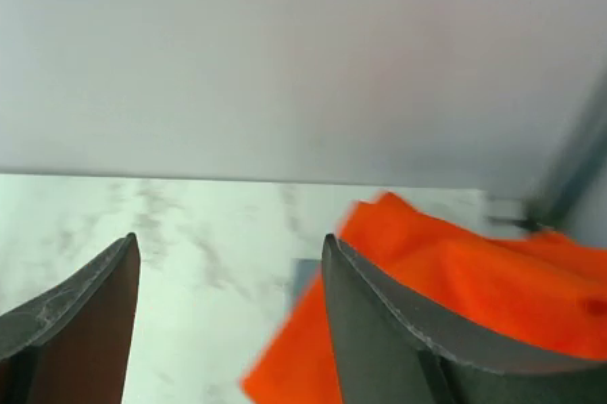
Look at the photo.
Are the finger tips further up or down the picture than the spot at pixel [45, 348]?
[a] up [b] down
a
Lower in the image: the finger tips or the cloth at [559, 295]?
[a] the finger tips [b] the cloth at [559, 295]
b
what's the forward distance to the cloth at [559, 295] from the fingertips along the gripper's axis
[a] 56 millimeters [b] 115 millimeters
a
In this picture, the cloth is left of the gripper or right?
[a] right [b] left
a
